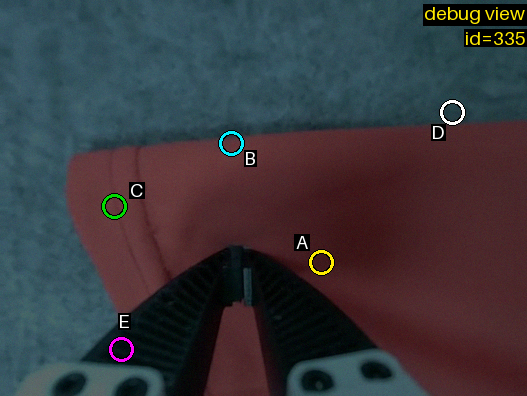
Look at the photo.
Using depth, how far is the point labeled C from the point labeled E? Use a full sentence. The distance from the point labeled C to the point labeled E is 0.039m.
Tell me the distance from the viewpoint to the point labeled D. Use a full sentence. Looking through the camera, the point labeled D is about 0.101m away.
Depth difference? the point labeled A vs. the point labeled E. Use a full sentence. The offset in depth of the point labeled A relative to the point labeled E is 0.035m.
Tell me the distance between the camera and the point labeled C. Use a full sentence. The depth at the point labeled C is 0.105m.
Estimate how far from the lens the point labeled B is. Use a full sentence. The distance between the lens and the point labeled B is 0.100m.
